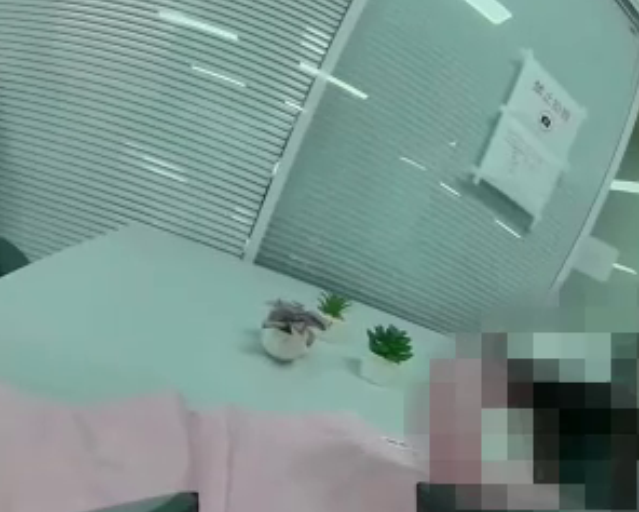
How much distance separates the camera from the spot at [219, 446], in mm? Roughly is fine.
Roughly 207 mm.
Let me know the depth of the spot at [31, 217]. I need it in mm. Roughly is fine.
That's 769 mm.
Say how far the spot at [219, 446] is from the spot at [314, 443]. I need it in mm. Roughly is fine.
They're about 93 mm apart.
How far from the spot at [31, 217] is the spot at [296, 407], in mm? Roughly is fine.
Looks like 970 mm.
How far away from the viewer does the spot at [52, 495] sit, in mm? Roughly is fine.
It's roughly 116 mm from the lens.
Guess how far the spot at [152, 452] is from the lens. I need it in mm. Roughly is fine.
170 mm from the camera.
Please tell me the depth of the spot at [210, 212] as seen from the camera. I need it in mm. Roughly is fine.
About 876 mm.
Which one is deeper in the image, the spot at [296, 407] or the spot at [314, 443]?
It's the spot at [296, 407].
